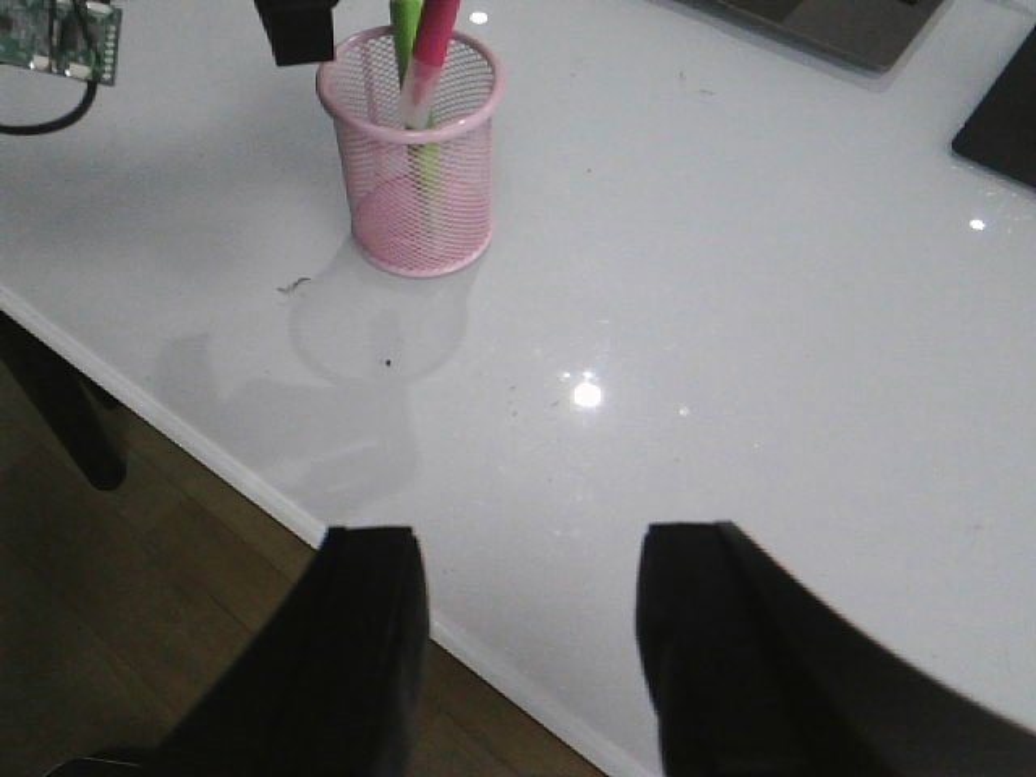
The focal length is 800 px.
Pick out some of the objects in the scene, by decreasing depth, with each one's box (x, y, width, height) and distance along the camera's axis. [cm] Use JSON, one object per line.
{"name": "pink mesh pen holder", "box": [317, 28, 185, 249], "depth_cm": 39.6}
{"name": "pink marker", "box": [401, 0, 60, 130], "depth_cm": 38.0}

